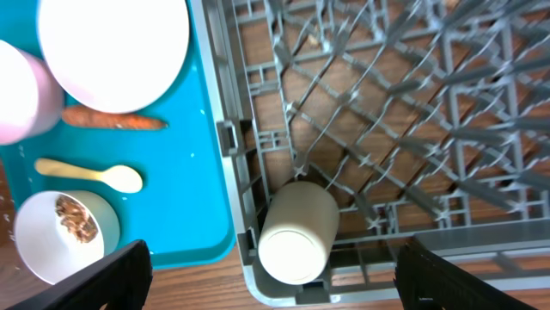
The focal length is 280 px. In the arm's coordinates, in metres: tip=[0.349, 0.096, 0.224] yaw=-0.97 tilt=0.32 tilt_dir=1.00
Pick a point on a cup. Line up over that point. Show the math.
Cup: at (302, 220)
Spot straight below the gripper: (297, 160)
Offset right in the picture: about 0.008 m
Offset up in the picture: about -0.037 m
Picture right, in the arm's axes = (cos(yaw), sin(yaw)) = (cos(-0.97), sin(-0.97)) = (0.565, -0.825)
Picture up, in the arm's axes = (-sin(yaw), cos(yaw)) = (0.825, 0.565)
Move = offset right * picture right + offset up * picture up = 0.008 * (0.565, -0.825) + (-0.037) * (0.825, 0.565) = (-0.026, -0.028) m
Goal = tip + move = (0.349, 0.096) + (-0.026, -0.028) = (0.323, 0.068) m
Distance to move = sqrt((-0.026)^2 + (-0.028)^2) = 0.038 m
Lined up before the move (within 0.02 m)? 0.038 >= 0.02, so no
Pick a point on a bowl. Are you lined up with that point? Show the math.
Bowl: at (54, 254)
Spot straight below the gripper: (297, 160)
Offset right in the picture: about -0.310 m
Offset up in the picture: about -0.133 m
Picture right, in the arm's axes = (cos(yaw), sin(yaw)) = (cos(-0.97), sin(-0.97)) = (0.565, -0.825)
Picture up, in the arm's axes = (-sin(yaw), cos(yaw)) = (0.825, 0.565)
Move = offset right * picture right + offset up * picture up = -0.310 * (0.565, -0.825) + (-0.133) * (0.825, 0.565) = (-0.285, 0.181) m
Goal = tip + move = (0.349, 0.096) + (-0.285, 0.181) = (0.064, 0.277) m
Distance to move = sqrt((-0.285)^2 + 0.181^2) = 0.338 m
Lined up (within 0.02 m)? 0.338 >= 0.02, so no
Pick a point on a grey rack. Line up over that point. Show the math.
Grey rack: at (503, 65)
Spot straight below the gripper: (297, 160)
Offset right in the picture: about 0.194 m
Offset up in the picture: about 0.096 m
Picture right, in the arm's axes = (cos(yaw), sin(yaw)) = (cos(-0.97), sin(-0.97)) = (0.565, -0.825)
Picture up, in the arm's axes = (-sin(yaw), cos(yaw)) = (0.825, 0.565)
Move = offset right * picture right + offset up * picture up = 0.194 * (0.565, -0.825) + 0.096 * (0.825, 0.565) = (0.189, -0.106) m
Goal = tip + move = (0.349, 0.096) + (0.189, -0.106) = (0.538, -0.010) m
Distance to move = sqrt(0.189^2 + (-0.106)^2) = 0.217 m
Lined up before the move (within 0.02 m)? 0.217 >= 0.02, so no
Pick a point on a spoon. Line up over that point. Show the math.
Spoon: at (119, 176)
Spot straight below the gripper: (297, 160)
Offset right in the picture: about -0.219 m
Offset up in the picture: about -0.029 m
Picture right, in the arm's axes = (cos(yaw), sin(yaw)) = (cos(-0.97), sin(-0.97)) = (0.565, -0.825)
Picture up, in the arm's axes = (-sin(yaw), cos(yaw)) = (0.825, 0.565)
Move = offset right * picture right + offset up * picture up = -0.219 * (0.565, -0.825) + (-0.029) * (0.825, 0.565) = (-0.148, 0.164) m
Goal = tip + move = (0.349, 0.096) + (-0.148, 0.164) = (0.201, 0.260) m
Distance to move = sqrt((-0.148)^2 + 0.164^2) = 0.221 m
Lined up before the move (within 0.02 m)? 0.221 >= 0.02, so no
